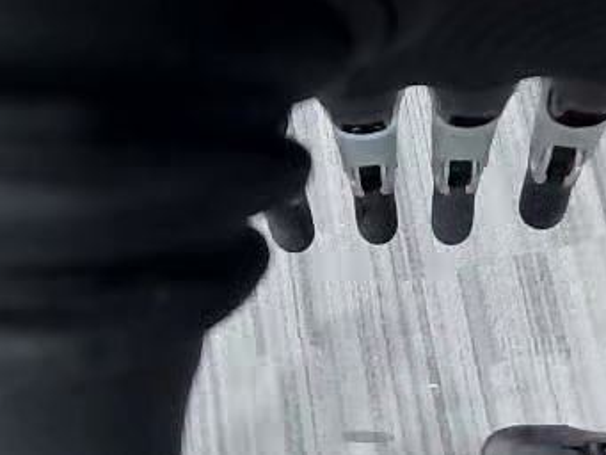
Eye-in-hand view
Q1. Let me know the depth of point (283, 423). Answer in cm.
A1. About 63.7 cm.

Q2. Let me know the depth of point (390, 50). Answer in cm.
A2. About 8.3 cm.

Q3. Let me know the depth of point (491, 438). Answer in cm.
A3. About 54.6 cm.

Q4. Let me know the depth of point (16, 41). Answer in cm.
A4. About 4.7 cm.

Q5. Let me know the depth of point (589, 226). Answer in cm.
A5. About 57.5 cm.

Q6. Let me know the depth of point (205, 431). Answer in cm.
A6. About 67.3 cm.

